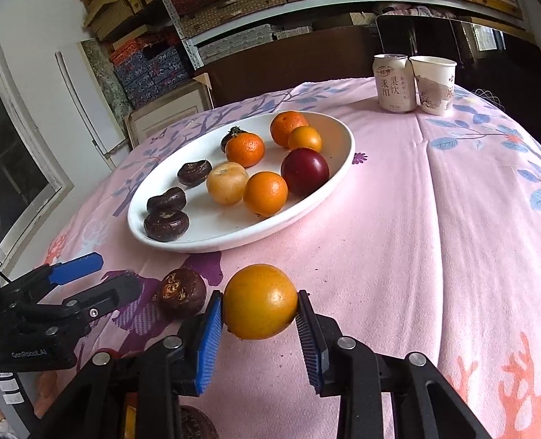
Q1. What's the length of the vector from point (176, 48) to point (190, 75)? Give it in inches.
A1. Approximately 7.7 in.

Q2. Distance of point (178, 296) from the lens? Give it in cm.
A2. That's 15.2 cm.

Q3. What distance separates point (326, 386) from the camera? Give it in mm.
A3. That's 61 mm.

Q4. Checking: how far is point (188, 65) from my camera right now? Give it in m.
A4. Close to 1.112 m.

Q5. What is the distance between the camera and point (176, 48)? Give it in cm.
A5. 104.8 cm from the camera.

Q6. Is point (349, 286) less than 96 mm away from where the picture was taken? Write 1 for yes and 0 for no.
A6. 0

